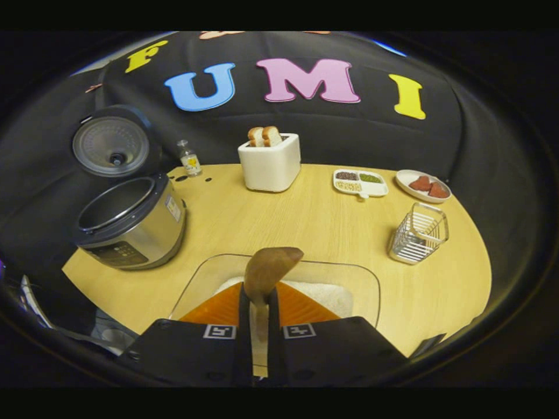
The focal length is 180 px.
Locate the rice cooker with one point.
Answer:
[131, 224]

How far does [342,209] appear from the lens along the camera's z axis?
39.9 centimetres

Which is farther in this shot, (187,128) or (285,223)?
(187,128)

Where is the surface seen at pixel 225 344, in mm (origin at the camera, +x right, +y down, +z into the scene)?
(-21, 65, 50)

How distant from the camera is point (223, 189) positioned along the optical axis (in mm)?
496

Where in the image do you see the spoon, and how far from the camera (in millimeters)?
[268, 267], 111 millimeters

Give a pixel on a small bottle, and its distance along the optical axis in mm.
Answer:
(188, 158), 566 mm

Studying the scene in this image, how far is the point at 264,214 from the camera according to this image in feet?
1.29

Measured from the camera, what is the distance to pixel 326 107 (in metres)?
0.54

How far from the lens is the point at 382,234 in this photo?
12.76 inches

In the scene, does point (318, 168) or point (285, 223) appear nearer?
point (285, 223)

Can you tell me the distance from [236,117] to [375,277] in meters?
0.76

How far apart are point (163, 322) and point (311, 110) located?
0.74 metres

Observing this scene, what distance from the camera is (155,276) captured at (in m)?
0.25

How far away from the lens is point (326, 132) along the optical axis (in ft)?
2.02

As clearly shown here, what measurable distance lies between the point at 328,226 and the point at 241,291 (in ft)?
0.88

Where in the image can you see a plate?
(407, 178)

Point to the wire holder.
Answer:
(417, 233)

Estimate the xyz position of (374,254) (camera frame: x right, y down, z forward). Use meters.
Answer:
(0.182, 0.089, 0.284)

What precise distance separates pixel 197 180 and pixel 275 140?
12.98 inches

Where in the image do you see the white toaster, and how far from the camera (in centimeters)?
(271,163), 41.7 centimeters

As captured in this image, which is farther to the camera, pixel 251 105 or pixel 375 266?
pixel 251 105

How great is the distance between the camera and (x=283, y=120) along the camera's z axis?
0.61 meters
